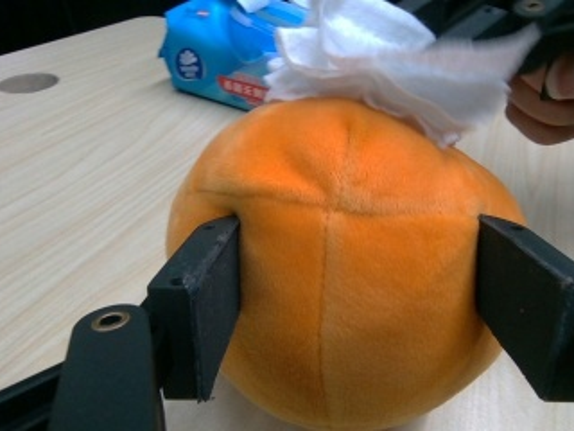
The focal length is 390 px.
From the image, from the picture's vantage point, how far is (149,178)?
0.901 feet

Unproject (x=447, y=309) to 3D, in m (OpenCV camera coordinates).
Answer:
(0.035, 0.021, 0.083)

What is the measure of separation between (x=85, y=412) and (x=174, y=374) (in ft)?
0.08

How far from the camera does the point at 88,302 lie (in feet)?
0.65

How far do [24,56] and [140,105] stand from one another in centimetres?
18.7

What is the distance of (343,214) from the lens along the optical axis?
0.08 m

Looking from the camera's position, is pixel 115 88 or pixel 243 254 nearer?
pixel 243 254

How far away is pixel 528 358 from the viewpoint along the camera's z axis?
0.230ft

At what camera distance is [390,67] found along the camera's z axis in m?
0.11

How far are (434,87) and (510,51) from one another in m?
0.02

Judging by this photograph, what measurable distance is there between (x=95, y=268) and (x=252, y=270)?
0.510ft

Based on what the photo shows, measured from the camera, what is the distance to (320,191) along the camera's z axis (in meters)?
0.08

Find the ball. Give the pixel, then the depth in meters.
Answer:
(347, 270), 0.080 meters

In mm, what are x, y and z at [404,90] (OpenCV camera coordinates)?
(32, -34, 105)

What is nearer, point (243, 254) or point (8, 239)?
point (243, 254)

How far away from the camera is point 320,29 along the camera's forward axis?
114 mm

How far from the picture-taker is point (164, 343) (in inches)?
2.64

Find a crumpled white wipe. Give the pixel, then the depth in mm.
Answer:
(382,61), 106 mm

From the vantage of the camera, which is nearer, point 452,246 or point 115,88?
point 452,246
